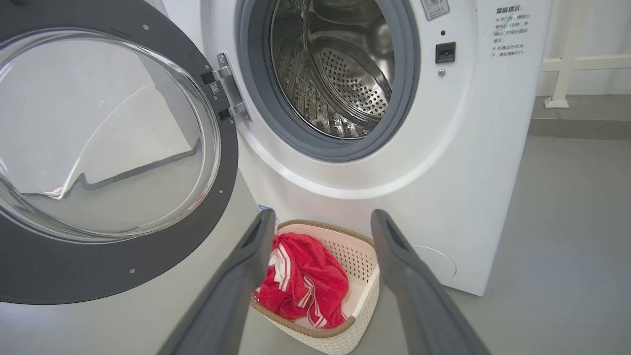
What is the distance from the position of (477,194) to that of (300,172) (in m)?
0.327

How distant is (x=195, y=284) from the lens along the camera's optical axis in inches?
26.41

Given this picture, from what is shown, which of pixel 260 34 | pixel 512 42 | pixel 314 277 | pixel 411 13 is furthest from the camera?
pixel 314 277

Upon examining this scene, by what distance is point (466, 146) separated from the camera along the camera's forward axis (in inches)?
11.85

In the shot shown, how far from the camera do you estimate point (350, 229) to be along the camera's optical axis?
20.57 inches

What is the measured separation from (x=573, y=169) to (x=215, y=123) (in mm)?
968

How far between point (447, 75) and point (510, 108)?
78 mm

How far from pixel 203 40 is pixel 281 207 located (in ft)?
1.312

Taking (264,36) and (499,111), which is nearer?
(499,111)

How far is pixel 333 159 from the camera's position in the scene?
46.2cm

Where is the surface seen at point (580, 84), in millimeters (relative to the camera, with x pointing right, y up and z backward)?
(937, 320, -793)

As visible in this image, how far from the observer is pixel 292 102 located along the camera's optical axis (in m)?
0.511

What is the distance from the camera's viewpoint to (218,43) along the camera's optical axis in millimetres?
442

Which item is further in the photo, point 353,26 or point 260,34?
point 353,26

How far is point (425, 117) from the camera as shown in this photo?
12.85 inches

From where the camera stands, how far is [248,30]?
39.0 centimetres

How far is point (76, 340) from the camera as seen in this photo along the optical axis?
596mm

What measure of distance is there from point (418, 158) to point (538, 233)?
0.426 metres

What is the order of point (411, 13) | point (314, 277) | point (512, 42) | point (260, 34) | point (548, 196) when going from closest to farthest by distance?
point (512, 42), point (411, 13), point (260, 34), point (314, 277), point (548, 196)

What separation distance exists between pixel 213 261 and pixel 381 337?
52.1 cm

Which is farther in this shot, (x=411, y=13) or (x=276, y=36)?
(x=276, y=36)

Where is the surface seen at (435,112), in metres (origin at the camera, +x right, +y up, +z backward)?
(0.159, 0.083, -0.315)

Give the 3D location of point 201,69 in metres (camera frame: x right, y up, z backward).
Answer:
(-0.201, 0.188, -0.421)
